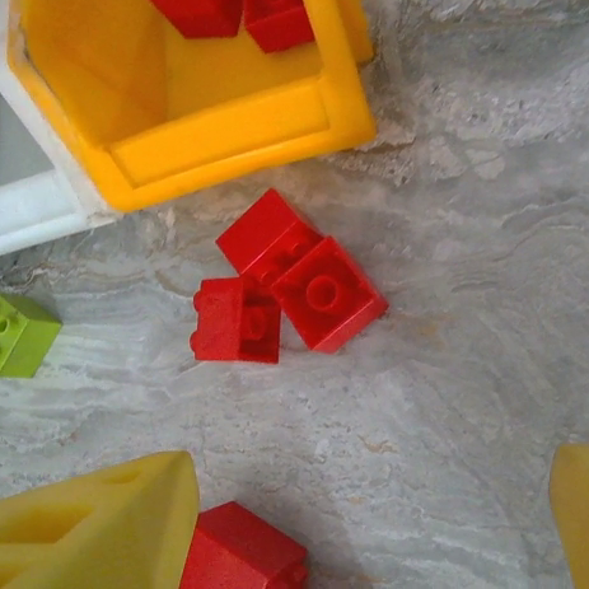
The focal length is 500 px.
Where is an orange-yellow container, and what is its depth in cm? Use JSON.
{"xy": [190, 121], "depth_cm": 19.2}
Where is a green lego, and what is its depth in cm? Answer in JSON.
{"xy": [12, 335], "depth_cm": 23.4}
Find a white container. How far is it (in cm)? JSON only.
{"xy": [19, 204], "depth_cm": 22.0}
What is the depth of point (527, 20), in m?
0.206
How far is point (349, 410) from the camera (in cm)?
19.7
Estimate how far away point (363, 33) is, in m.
0.206
